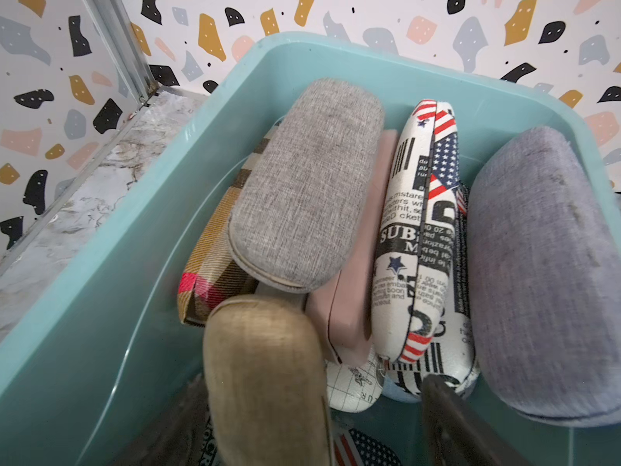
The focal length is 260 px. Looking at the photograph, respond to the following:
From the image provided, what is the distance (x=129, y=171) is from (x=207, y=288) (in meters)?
0.301

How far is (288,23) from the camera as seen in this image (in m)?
0.356

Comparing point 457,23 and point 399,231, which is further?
point 457,23

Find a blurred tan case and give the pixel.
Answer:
(267, 383)

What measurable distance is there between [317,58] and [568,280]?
199 mm

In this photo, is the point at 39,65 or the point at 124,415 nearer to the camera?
the point at 124,415

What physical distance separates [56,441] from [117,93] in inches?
19.26

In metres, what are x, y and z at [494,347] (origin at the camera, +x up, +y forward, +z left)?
(-0.051, 0.121, -0.087)

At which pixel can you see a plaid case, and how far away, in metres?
(210, 259), 0.138 metres

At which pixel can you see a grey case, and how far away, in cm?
[307, 181], 12.9 cm

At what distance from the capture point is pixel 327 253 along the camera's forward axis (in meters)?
0.118

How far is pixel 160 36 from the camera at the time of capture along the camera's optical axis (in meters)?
0.401

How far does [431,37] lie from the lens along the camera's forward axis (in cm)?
33.1

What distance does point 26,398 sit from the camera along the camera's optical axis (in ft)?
0.286

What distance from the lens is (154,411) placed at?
14.6cm

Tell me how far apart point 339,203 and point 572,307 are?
0.099 m

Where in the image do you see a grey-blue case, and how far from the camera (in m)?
(549, 273), 0.110 m

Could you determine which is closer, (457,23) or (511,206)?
(511,206)

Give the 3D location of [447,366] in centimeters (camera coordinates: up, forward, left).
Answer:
(-6.8, 13.9, -7.4)

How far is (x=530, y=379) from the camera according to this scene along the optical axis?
10.3 centimetres

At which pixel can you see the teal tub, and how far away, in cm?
(106, 323), 10.9 cm

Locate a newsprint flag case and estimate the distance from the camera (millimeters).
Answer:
(416, 242), 128 millimeters

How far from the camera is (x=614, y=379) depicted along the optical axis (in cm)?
8.4
